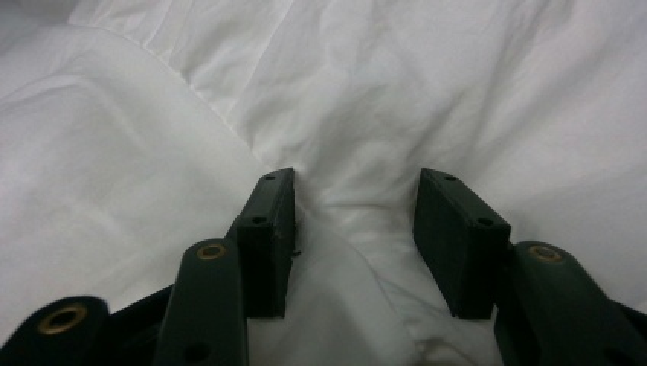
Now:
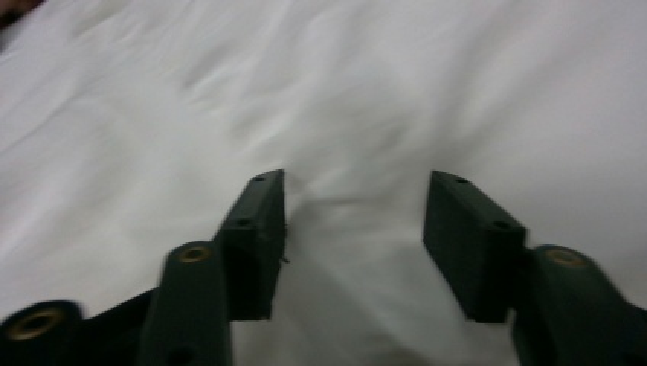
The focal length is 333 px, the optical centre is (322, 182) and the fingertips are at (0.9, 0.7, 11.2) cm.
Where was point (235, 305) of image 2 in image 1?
[250, 302]
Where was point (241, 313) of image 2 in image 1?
[255, 310]
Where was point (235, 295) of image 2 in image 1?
[250, 292]
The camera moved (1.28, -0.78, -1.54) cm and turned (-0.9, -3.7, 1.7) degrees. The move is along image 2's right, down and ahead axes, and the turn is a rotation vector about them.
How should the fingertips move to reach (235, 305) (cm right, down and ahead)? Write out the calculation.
In image 1: (250, 302)
Lens distortion: small
Without the rotation = (250, 302) rotated by (0.9, 3.7, -1.7) degrees = (276, 297)
Parallax in x = 276 - 235 = 41 px
Pixels from centre = 276 - 322 = -46 px
Depth = (focal length × move right - pixels from centre × move ahead) / parallax = (333 × 1.28 - (-46) × (-1.54)) / 41 = (426.24 - 70.84) / 41 = 355.4 / 41 = 8.7 cm
Right of the camera = (x - centre x) × depth / focal length = (235 - 322) × 8.7 / 333 = -2.3 cm
Down from the camera = (y - centre y) × depth / focal length = (305 - 182) × 8.7 / 333 = 3.2 cm
Offset = (right, down, depth) - fingertips = (-2.3, 3.2, 8.7) - (0.9, 0.7, 11.2) = (-3.2, 2.5, -2.5) cm
Is that point where the fingertips would close? maybe
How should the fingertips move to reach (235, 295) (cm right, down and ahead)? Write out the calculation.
In image 1: (250, 292)
Lens distortion: small
Without the rotation = (250, 292) rotated by (0.9, 3.7, -1.7) degrees = (276, 287)
Parallax in x = 276 - 235 = 41 px
Pixels from centre = 276 - 322 = -46 px
Depth = (focal length × move right - pixels from centre × move ahead) / parallax = (333 × 1.28 - (-46) × (-1.54)) / 41 = (426.24 - 70.84) / 41 = 355.4 / 41 = 8.7 cm
Right of the camera = (x - centre x) × depth / focal length = (235 - 322) × 8.7 / 333 = -2.3 cm
Down from the camera = (y - centre y) × depth / focal length = (295 - 182) × 8.7 / 333 = 3.0 cm
Offset = (right, down, depth) - fingertips = (-2.3, 3.0, 8.7) - (0.9, 0.7, 11.2) = (-3.2, 2.3, -2.5) cm
Is that point where the fingertips would close? maybe
